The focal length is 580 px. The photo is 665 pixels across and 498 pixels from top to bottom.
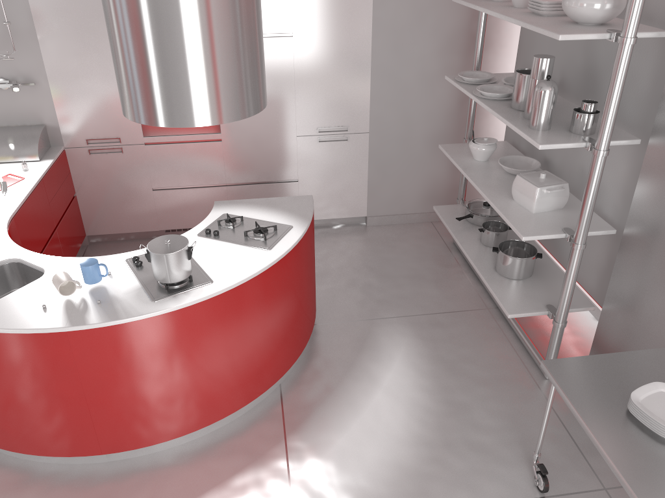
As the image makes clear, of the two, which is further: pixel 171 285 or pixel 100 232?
pixel 100 232

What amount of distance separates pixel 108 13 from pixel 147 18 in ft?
0.71

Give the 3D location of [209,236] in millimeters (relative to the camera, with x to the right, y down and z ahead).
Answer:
(-673, -69, 3151)

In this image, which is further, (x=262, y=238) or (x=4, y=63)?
(x=4, y=63)

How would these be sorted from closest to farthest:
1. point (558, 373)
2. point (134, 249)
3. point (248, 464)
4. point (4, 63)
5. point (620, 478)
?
point (620, 478) → point (558, 373) → point (248, 464) → point (4, 63) → point (134, 249)

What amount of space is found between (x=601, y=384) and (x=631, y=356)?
275 mm

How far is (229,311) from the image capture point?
2.79 m

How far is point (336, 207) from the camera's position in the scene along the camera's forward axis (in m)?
5.05

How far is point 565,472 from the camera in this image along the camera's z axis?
2.86 m

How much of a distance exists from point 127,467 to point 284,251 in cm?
134

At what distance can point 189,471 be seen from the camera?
9.42 ft

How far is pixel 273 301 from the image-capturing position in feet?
9.94

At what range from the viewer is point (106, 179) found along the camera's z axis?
4.62 metres

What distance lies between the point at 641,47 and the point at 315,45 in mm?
2284

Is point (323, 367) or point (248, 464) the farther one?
point (323, 367)

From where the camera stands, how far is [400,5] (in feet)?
14.1

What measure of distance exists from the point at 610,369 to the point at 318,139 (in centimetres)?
294

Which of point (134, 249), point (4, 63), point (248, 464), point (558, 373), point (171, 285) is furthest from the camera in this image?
point (134, 249)

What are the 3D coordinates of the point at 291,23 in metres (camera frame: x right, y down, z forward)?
(-0.30, -1.67, 4.24)

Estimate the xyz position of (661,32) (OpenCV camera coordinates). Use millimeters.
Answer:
(1489, -980, 2607)

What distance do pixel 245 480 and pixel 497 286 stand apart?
6.10 feet

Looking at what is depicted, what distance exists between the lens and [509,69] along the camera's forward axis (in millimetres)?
4659

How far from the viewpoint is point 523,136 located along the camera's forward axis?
2.96m
